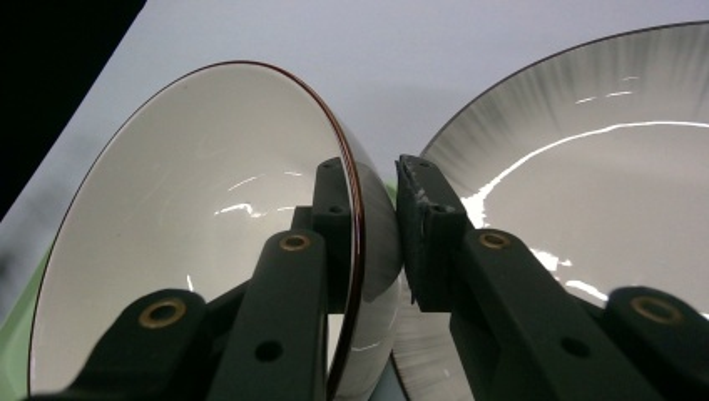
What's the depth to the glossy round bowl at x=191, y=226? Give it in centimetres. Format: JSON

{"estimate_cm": 19.1}

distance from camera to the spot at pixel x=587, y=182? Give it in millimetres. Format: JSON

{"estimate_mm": 151}

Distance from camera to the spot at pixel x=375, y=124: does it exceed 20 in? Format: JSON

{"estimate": false}

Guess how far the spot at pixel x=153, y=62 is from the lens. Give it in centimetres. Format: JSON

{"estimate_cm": 45.7}

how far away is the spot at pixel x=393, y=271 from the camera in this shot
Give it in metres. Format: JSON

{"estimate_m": 0.096}

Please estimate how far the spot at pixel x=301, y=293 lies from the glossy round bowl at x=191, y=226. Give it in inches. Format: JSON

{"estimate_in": 6.0}

